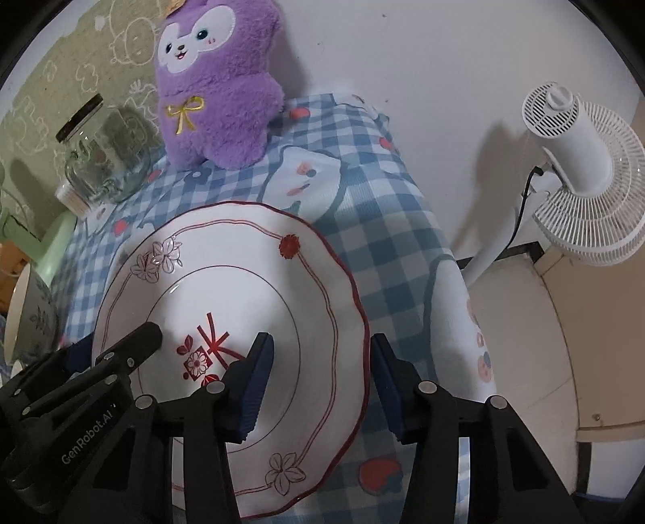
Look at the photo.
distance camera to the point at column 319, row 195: 0.165 m
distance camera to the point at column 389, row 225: 0.147 m
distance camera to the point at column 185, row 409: 0.064 m
